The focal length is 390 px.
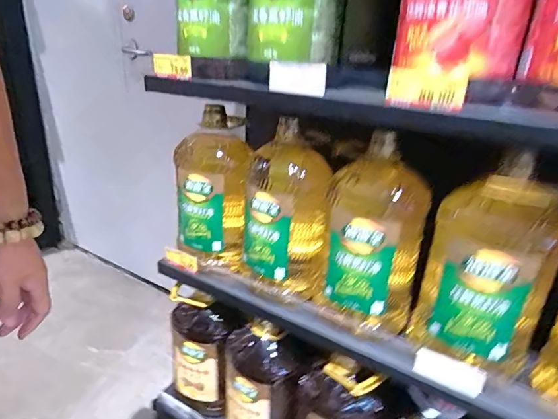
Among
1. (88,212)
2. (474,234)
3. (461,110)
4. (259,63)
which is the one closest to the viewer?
(461,110)

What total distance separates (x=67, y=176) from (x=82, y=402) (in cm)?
113.7

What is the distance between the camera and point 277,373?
2.536ft

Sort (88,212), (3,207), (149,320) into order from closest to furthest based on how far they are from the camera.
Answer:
(3,207) → (149,320) → (88,212)

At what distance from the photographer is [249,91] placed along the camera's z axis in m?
0.641

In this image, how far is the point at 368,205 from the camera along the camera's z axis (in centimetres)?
66.3

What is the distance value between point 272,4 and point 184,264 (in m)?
0.536

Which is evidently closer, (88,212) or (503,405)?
(503,405)

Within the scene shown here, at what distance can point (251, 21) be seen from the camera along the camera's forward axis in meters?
0.604

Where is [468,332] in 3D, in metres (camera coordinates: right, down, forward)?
(0.278, 0.181, 0.572)

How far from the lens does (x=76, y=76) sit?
181.1 centimetres

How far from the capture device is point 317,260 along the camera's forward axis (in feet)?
2.585

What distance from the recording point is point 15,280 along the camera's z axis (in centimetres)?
44.1

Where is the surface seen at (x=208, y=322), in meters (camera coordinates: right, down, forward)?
(-0.162, 0.259, 0.883)

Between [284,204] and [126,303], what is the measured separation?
1.150m

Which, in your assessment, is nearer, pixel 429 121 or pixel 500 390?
pixel 429 121

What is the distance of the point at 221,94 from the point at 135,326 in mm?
1072

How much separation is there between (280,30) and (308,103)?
11.4 centimetres

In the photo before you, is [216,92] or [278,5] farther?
[216,92]

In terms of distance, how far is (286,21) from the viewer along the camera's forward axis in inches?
22.57

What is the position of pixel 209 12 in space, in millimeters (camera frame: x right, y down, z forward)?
(-114, -324, 635)

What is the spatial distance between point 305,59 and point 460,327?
459 mm

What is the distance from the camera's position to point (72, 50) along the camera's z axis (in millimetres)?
1789
